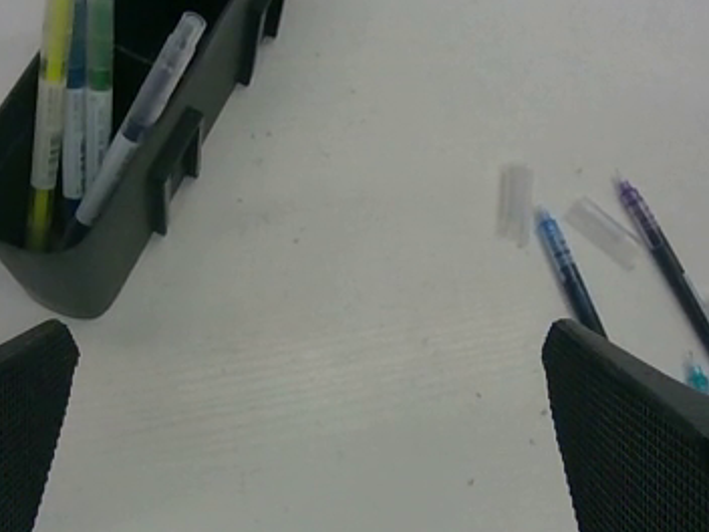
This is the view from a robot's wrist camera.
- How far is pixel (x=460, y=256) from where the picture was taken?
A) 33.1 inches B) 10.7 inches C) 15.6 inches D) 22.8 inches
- C) 15.6 inches
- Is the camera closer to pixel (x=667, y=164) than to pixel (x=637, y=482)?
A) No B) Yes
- A) No
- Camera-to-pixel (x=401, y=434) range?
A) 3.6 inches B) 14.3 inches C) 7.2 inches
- B) 14.3 inches
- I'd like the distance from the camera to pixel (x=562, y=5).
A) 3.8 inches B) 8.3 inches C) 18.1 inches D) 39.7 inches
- C) 18.1 inches
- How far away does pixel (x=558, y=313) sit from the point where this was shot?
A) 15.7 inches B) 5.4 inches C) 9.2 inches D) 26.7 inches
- A) 15.7 inches
